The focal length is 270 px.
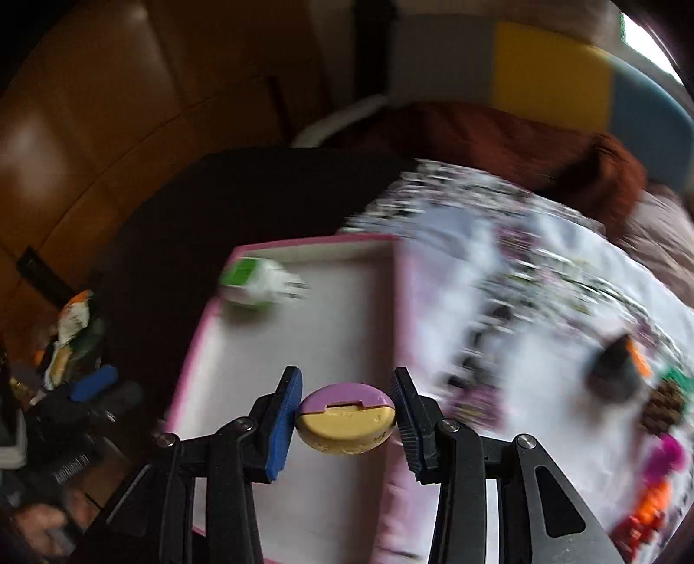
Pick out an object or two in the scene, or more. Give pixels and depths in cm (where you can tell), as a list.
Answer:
- white embroidered cloth (542, 313): 21.2 cm
- dark jar (612, 369)
- pink-rimmed white tray (334, 313): 25.2 cm

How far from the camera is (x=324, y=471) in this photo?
0.572ft

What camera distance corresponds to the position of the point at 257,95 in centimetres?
80.9

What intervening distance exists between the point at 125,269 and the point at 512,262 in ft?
2.165

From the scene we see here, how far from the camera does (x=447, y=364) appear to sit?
0.212m

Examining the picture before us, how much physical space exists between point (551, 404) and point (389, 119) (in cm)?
83.8

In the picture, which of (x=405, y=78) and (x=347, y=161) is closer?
(x=347, y=161)

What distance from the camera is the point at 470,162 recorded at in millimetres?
449

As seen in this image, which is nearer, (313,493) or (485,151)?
(313,493)

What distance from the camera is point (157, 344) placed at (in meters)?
0.280

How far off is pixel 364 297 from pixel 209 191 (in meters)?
0.454

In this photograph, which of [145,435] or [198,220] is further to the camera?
[198,220]

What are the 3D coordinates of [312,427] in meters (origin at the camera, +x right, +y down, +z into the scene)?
(-0.012, 0.044, 0.087)

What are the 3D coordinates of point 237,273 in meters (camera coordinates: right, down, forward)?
(-0.110, -0.030, 0.253)

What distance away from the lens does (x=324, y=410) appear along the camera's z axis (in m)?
0.091

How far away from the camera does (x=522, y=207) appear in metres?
0.296

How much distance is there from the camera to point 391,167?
15.30 inches

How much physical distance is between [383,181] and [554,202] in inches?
10.88
